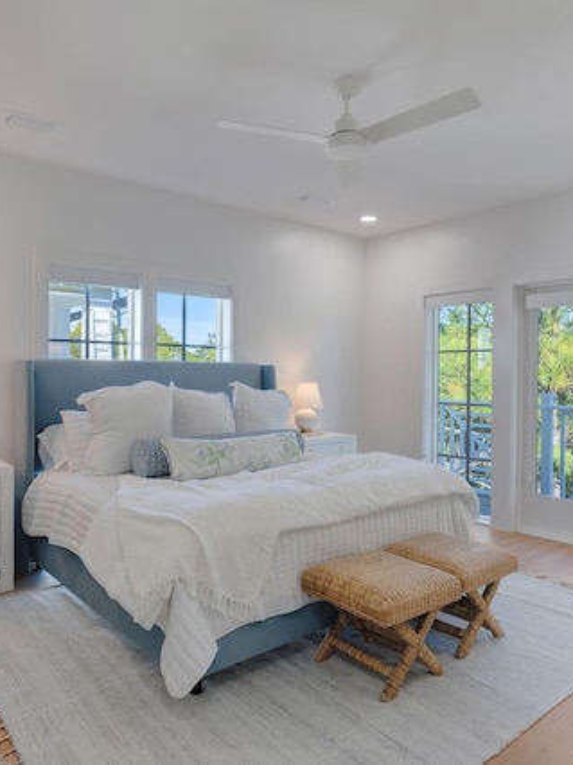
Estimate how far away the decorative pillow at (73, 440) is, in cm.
347.0
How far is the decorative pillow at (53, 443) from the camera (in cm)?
364.8
